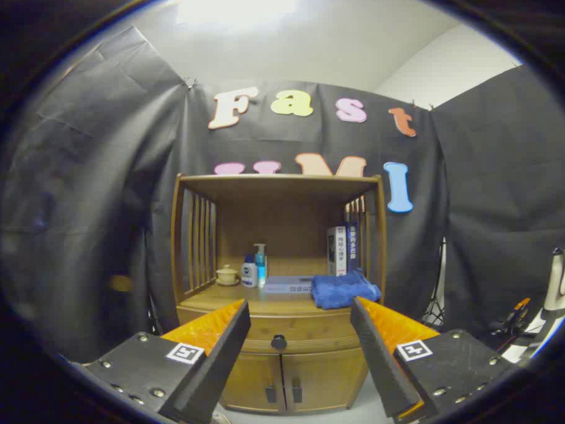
> How far is the surface at column 135, row 240 away from the surface at column 278, row 326? Roughly is fine. Answer in a sentence.
distance from the surface at column 135, row 240 to the surface at column 278, row 326 is roughly 78cm
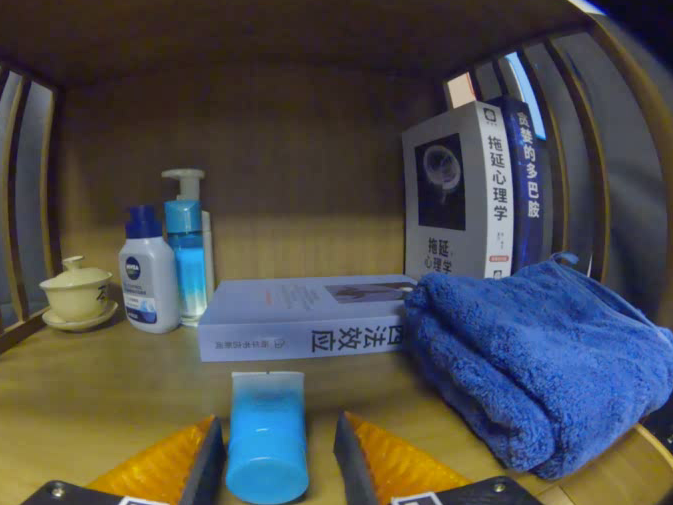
> How far is the surface at column 524, row 466 away from the surface at column 452, row 288? Roughly is fine. Answer in a sentence.
distance from the surface at column 524, row 466 to the surface at column 452, row 288 is roughly 13cm
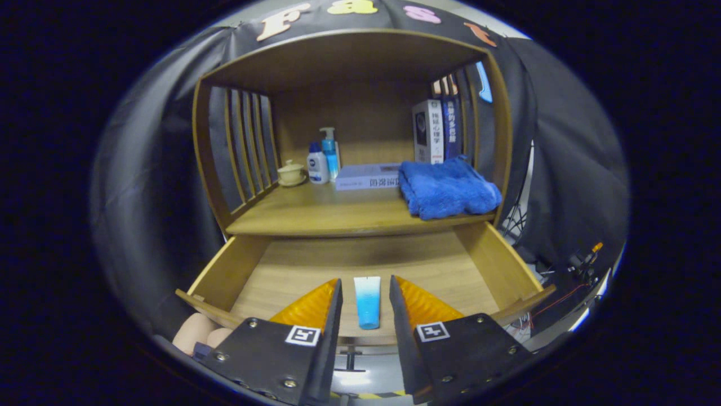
> How far is the surface at column 294, row 230 away from the surface at column 343, row 144? Roughly is fine. Answer in a sentence.
distance from the surface at column 294, row 230 to the surface at column 343, row 144 is roughly 39cm
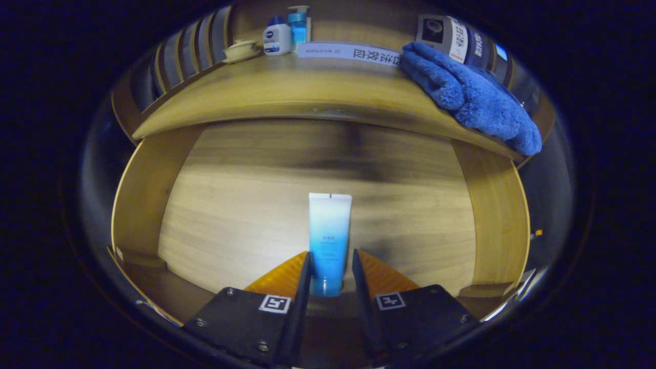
> How far is the surface at column 227, row 233 away from the surface at column 380, row 175? Roughly is fine. Answer in a sentence.
distance from the surface at column 227, row 233 to the surface at column 380, row 175 is roughly 21cm
